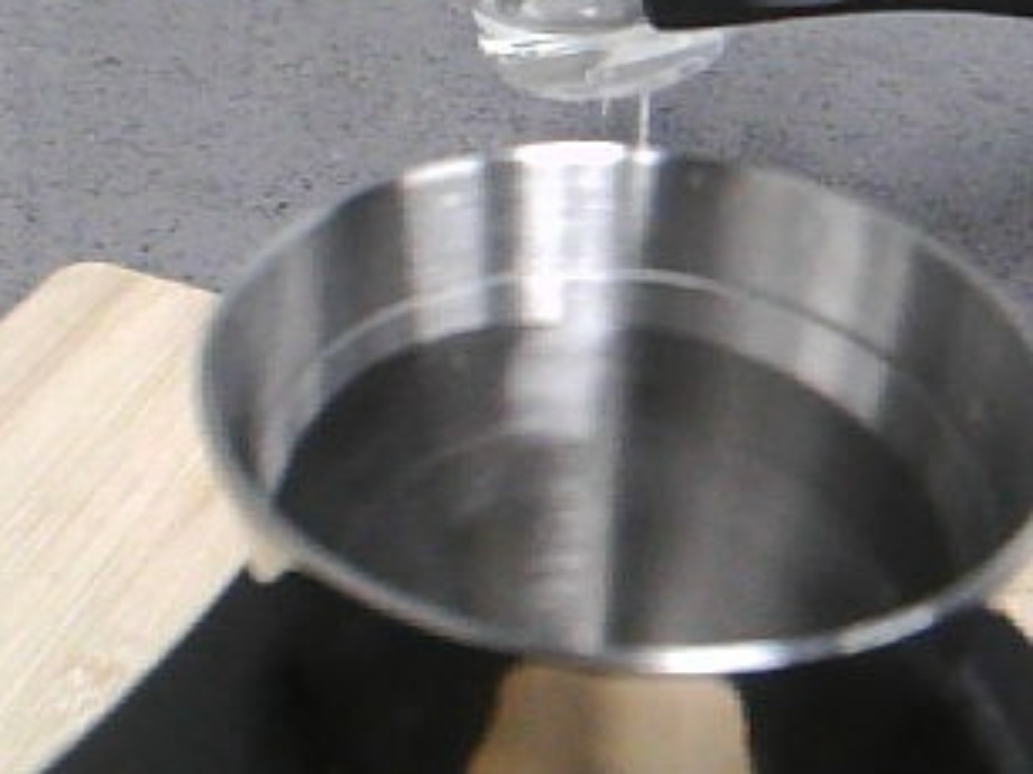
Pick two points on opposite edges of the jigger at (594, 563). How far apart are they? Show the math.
Real size ≈ 4.4 cm
Edge pixels: (219, 313), (882, 756)
Size in the image = √((882 - 219)² + (756 - 313)²) = 797 px
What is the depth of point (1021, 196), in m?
0.48
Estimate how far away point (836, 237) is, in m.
0.11
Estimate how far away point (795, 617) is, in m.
0.11
